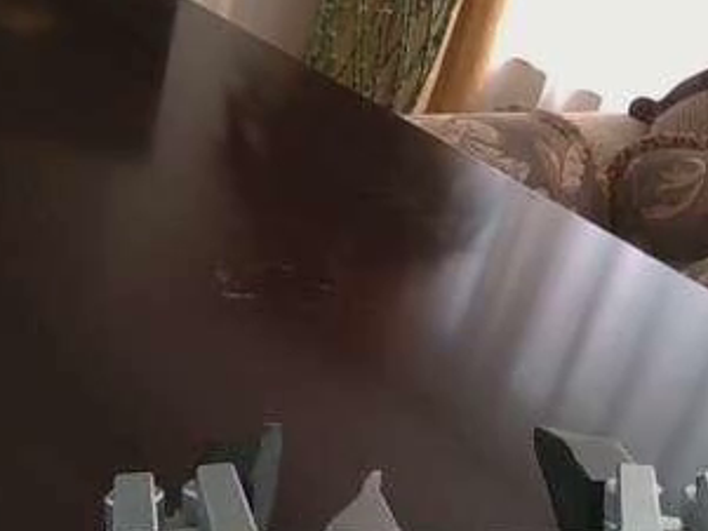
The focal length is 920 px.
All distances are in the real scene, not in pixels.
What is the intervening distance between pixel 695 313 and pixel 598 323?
6.3cm

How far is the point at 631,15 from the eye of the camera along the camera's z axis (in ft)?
7.72

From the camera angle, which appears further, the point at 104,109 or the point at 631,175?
the point at 631,175

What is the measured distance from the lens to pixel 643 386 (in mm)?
340

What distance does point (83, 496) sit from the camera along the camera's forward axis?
0.23 m

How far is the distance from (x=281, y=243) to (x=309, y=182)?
77mm

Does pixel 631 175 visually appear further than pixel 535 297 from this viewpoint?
Yes

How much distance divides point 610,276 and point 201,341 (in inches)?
8.46

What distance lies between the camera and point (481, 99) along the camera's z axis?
2703 mm

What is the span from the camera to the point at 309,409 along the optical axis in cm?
27.8

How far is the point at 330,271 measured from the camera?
1.189 feet

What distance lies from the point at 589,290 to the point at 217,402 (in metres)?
0.20

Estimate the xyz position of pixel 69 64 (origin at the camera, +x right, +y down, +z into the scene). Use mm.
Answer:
(-159, -113, 515)

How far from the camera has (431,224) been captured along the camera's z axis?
43.1cm

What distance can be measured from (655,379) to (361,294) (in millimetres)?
116

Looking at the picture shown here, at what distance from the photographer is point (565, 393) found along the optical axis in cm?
32.2

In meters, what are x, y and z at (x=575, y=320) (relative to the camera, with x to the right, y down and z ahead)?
(0.091, 0.023, 0.376)

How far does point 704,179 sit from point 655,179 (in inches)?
2.95

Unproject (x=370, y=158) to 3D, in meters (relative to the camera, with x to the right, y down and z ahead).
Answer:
(0.009, -0.058, 0.494)

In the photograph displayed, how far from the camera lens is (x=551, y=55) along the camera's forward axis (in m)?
2.55
